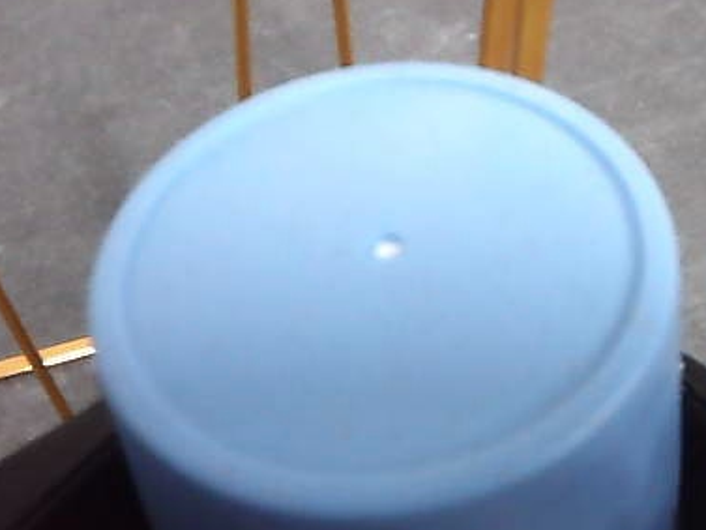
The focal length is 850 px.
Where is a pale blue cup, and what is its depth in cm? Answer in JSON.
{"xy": [386, 294], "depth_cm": 8.0}
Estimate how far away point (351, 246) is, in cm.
8.4
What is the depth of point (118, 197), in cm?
30.1
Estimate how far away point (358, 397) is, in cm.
7.4
